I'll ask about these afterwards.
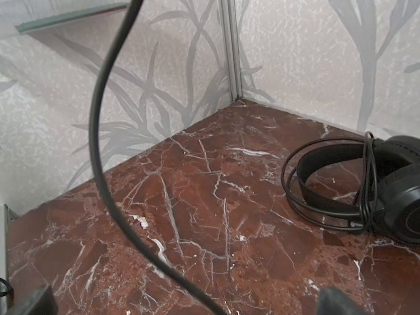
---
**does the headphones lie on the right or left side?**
Right

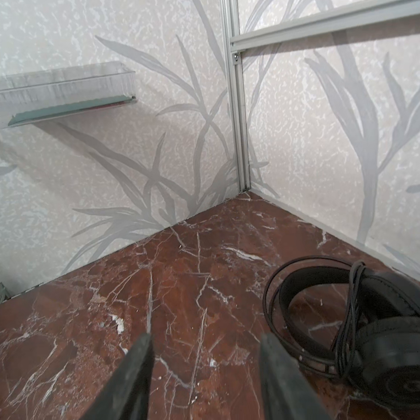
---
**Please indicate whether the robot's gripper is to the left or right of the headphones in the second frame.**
Left

